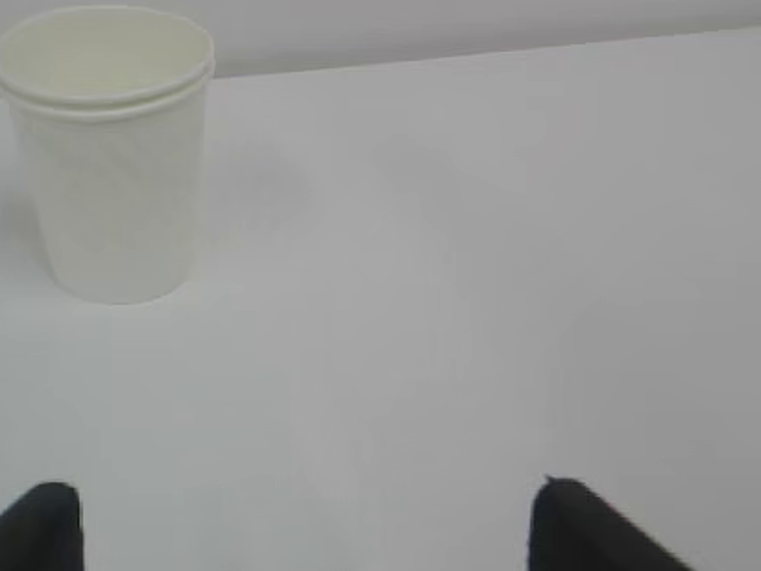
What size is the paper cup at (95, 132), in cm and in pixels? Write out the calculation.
Real span ≈ 10.3 cm
Edges: (81, 295), (107, 6)
Span in the image = √((107 − 81)² + (295 − 6)²) = 290 px
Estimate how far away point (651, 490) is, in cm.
28.1
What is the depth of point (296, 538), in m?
0.260
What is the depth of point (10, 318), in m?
0.328
